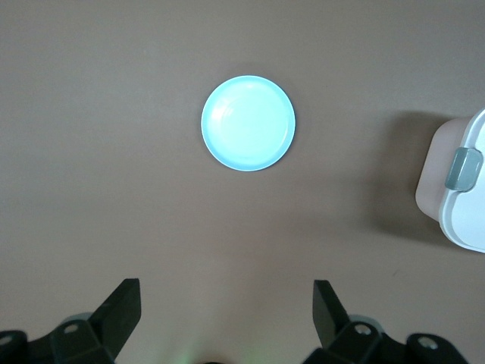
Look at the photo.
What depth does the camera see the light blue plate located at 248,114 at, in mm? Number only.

586

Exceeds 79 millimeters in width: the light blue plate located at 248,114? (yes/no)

Yes

